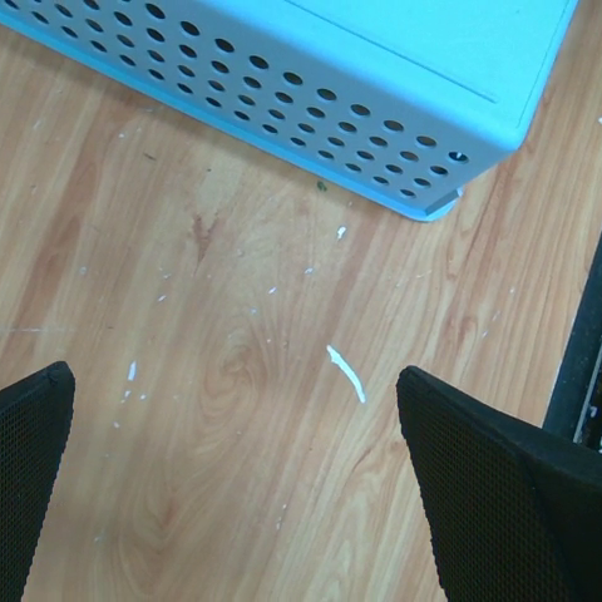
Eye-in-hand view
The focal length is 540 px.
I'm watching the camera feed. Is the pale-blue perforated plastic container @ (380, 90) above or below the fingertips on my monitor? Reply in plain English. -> The pale-blue perforated plastic container @ (380, 90) appears above the fingertips in the 2D image.
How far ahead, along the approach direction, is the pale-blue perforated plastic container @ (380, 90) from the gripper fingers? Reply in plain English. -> It's 4.2in.
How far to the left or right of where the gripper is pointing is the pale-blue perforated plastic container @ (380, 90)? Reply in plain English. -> It comes to 2.0in right.
